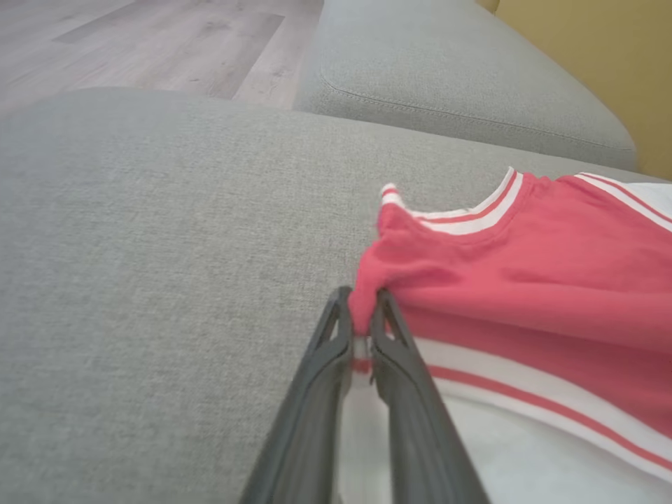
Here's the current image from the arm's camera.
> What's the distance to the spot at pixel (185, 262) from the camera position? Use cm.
16.8
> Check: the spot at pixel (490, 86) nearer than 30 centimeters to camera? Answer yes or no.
No.
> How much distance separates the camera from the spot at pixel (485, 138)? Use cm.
48.5
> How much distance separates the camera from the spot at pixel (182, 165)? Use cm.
22.6
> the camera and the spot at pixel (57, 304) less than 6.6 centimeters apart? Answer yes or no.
No.
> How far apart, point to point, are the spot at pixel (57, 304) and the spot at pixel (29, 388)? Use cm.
3.7
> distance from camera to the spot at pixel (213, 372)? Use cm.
13.1
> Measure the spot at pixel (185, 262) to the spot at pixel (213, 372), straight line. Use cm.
6.0
